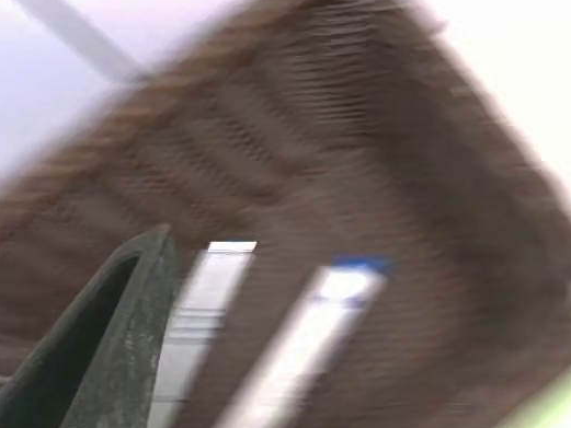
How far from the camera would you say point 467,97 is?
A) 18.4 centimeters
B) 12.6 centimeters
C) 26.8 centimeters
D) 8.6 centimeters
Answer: C
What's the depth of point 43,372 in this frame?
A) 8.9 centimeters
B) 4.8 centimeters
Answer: A
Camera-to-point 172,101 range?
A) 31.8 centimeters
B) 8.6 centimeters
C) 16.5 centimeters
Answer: A
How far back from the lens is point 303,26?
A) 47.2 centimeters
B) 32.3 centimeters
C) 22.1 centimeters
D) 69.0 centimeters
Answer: B
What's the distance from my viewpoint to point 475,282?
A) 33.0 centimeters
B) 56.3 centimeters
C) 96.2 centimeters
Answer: A
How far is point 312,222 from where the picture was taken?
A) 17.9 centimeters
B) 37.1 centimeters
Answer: B
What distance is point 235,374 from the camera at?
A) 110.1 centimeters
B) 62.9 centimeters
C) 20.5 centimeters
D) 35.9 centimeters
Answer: D
